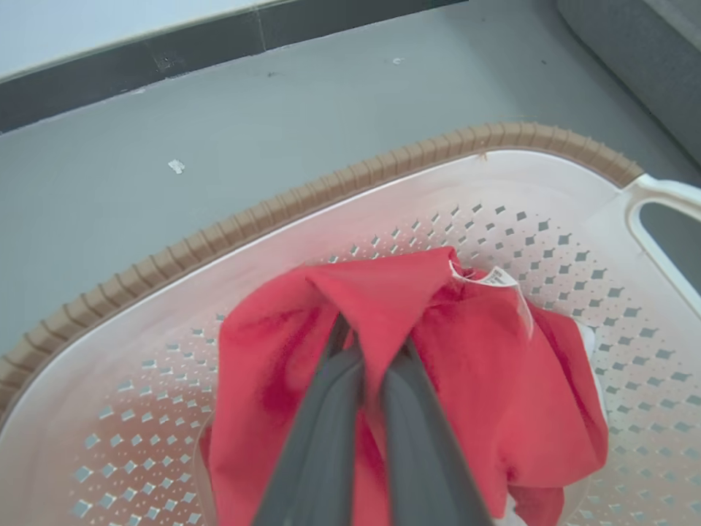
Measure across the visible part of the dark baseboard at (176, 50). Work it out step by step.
Real span ≈ 4.1 cm
Endpoints: (170, 29), (183, 74)
Span in the image = √((183 − 170)² + (74 − 29)²) = 47 px
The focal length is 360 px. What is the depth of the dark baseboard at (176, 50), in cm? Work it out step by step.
Distance from the camera = focal length × real span / span in the image = 360 × 4.1 / 47 = 31.4 cm
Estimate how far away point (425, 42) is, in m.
0.39
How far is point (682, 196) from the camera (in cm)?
13.6
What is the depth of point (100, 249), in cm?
27.5
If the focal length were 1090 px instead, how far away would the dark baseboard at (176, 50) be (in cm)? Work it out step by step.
Distance from the camera = focal length × real span / span in the image = 1090 × 4.1 / 47 = 95.1 cm
